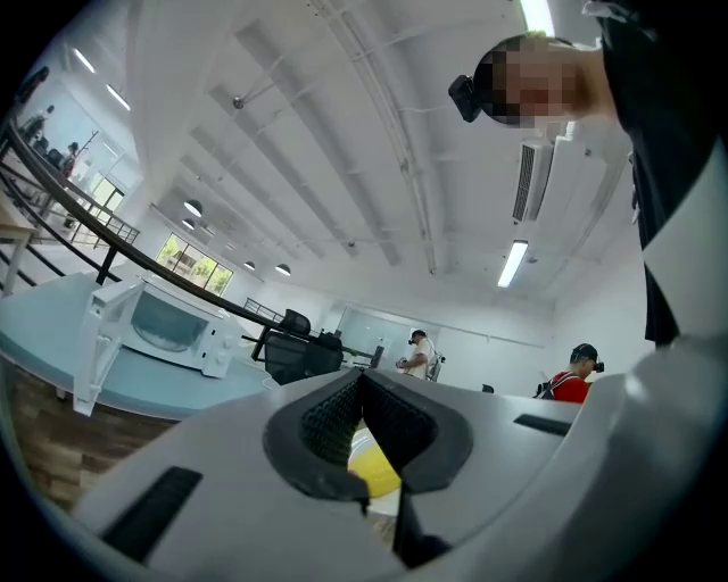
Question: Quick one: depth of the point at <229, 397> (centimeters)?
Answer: 48.1

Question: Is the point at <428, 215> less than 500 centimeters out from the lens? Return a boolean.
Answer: true

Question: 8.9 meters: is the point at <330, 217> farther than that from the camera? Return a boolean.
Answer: false

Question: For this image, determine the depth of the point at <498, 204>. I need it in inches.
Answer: 79.7

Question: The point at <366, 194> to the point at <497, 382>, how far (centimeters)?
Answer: 454.6

